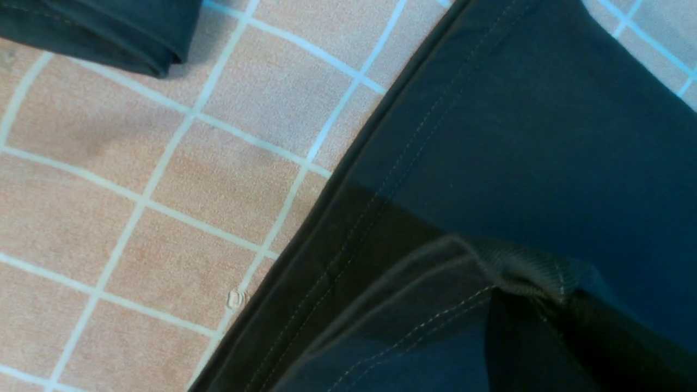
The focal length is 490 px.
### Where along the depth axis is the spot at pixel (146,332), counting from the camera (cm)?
The camera is 19.0 cm from the spot at pixel (146,332).

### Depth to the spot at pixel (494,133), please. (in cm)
That's 21.0 cm.

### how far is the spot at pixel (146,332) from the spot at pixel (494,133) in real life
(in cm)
That's roughly 16.2 cm.

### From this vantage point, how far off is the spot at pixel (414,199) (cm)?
Approximately 20.7 cm.

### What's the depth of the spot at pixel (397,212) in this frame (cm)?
Somewhere near 20.6 cm.

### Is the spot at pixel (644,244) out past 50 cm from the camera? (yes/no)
No.

